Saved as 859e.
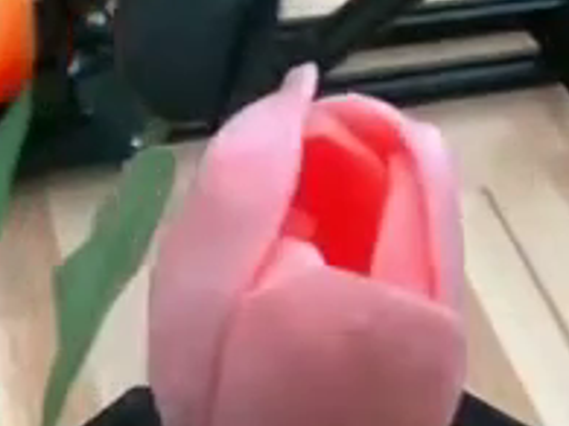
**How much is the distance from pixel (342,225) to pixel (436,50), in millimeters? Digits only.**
568

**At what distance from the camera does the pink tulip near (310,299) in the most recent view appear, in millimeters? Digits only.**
86

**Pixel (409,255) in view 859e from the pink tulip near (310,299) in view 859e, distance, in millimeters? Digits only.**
14

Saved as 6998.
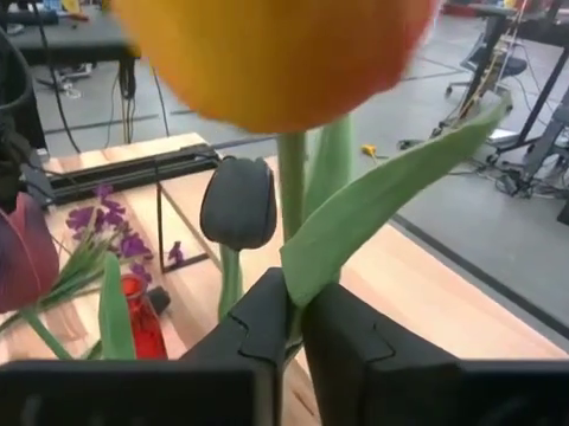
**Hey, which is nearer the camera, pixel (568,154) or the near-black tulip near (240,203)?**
near-black tulip near (240,203)

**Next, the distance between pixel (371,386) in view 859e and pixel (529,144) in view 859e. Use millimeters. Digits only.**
558

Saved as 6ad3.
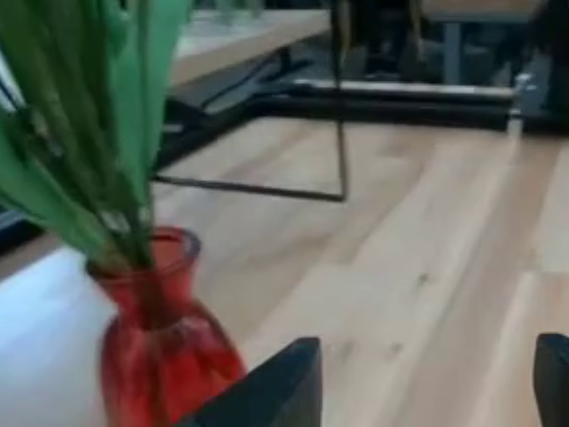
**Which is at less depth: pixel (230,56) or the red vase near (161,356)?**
red vase near (161,356)

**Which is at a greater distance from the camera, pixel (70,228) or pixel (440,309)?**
pixel (440,309)

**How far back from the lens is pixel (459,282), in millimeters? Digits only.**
378

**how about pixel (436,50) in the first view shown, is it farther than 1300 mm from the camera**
No

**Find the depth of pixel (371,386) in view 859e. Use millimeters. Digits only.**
89

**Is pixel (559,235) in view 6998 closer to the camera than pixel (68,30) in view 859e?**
No

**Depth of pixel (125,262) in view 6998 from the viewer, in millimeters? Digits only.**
536

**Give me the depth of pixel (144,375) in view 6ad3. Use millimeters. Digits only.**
213

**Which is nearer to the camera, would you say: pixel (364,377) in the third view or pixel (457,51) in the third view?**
pixel (364,377) in the third view

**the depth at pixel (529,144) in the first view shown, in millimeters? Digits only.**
624

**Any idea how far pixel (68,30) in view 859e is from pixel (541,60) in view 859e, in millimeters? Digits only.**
337

